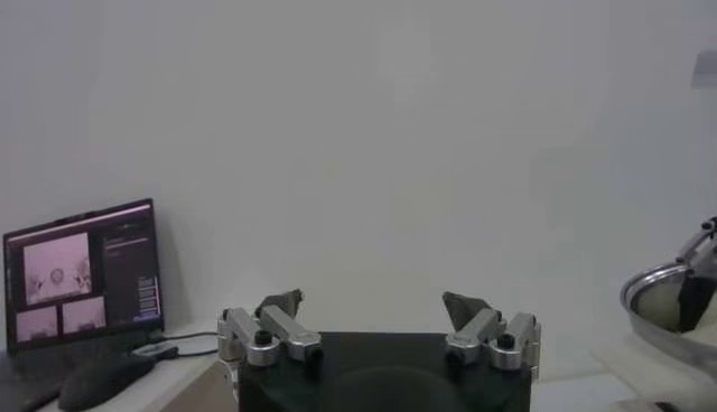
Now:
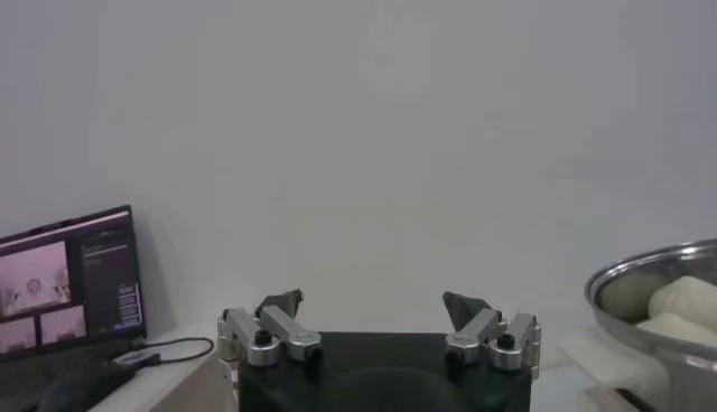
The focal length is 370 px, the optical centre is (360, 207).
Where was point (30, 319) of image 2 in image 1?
[53, 308]
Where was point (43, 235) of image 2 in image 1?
[67, 226]
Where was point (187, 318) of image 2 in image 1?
[204, 313]
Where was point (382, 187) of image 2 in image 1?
[404, 186]
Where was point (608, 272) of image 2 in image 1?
[646, 278]
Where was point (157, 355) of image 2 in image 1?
[175, 348]
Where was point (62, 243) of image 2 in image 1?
[85, 234]
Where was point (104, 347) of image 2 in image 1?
[123, 338]
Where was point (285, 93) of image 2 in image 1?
[307, 89]
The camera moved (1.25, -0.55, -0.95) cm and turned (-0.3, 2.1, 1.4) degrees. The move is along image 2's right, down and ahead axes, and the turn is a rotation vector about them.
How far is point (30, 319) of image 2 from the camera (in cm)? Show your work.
In image 1: (53, 308)
Lens distortion: small
Corrected for the turn = (53, 308) rotated by (0.3, -2.1, -1.4) degrees = (33, 317)
Parallax in x = 33 - 30 = 3 px, too small to triangulate
Depth ~ 67.8 cm
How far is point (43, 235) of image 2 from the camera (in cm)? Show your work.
In image 1: (67, 226)
Lens distortion: small
Corrected for the turn = (67, 226) rotated by (0.3, -2.1, -1.4) degrees = (45, 232)
Parallax in y = 232 - 235 = -3 px, too small to triangulate
Depth ~ 69.1 cm
